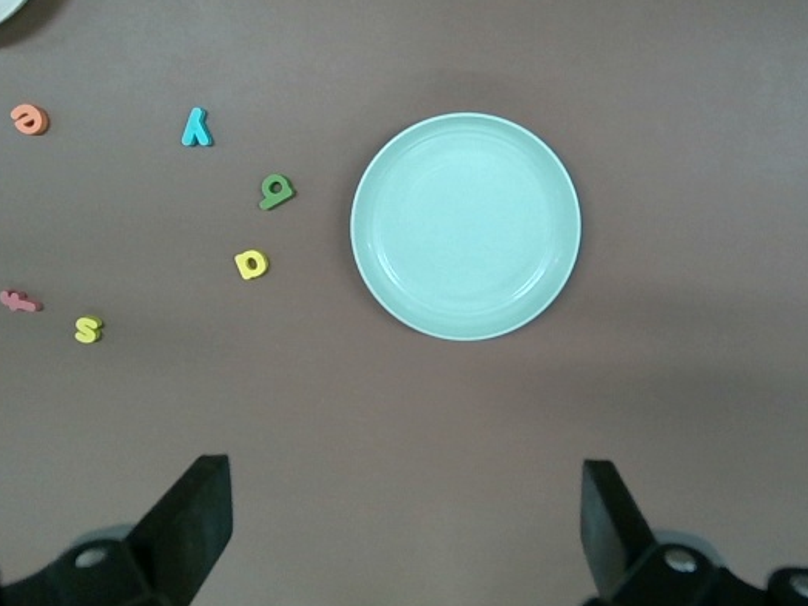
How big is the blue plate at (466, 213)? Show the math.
True size ≈ 20.1 cm
Edges: (384, 307), (547, 145)
Size in the image = √((547 - 384)² + (307 - 145)²) = 230 px
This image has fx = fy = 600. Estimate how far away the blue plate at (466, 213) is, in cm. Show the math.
Depth = focal length · true size / size in the image = 600 · 20.1 / 230 = 52.4 cm
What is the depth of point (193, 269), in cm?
55.0
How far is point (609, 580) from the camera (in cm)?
12.1
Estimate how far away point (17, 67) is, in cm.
51.8
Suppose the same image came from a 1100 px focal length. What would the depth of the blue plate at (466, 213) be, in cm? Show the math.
Depth = focal length · true size / size in the image = 1100 · 20.1 / 230 = 96.1 cm
